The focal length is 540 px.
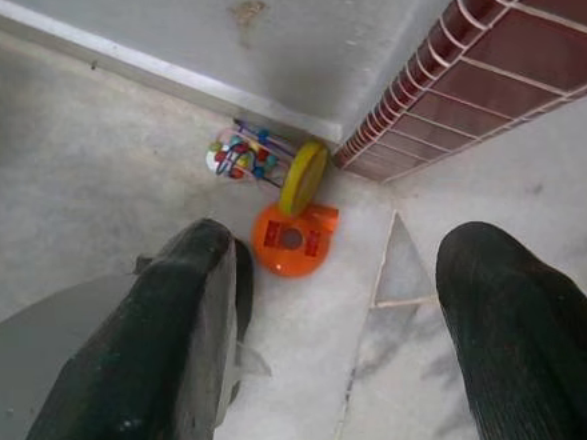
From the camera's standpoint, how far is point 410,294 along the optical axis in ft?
2.129

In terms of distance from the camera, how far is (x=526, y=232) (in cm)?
65.1

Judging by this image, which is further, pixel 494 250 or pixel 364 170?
pixel 364 170

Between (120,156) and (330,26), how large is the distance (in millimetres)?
416

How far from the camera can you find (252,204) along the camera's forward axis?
0.642 meters

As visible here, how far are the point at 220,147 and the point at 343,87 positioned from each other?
26.5 cm

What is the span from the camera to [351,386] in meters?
0.649

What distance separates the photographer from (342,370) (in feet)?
2.126

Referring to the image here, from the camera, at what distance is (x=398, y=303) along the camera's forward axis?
2.128 feet

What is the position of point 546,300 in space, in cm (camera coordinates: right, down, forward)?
(3.3, 1.1, 7.0)

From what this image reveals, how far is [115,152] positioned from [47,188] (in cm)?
9.3

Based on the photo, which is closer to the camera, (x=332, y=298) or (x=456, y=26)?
(x=456, y=26)

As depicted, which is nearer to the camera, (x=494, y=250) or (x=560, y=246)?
(x=494, y=250)

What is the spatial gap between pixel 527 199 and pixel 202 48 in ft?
1.411

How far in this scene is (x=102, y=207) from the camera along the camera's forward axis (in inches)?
25.30

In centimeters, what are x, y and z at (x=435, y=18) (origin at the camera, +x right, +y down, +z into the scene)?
(6.1, -8.7, 23.2)

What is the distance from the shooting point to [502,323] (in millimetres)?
75

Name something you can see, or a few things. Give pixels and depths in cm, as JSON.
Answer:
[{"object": "red brick-tile wall", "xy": [584, 34], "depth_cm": 17.5}]
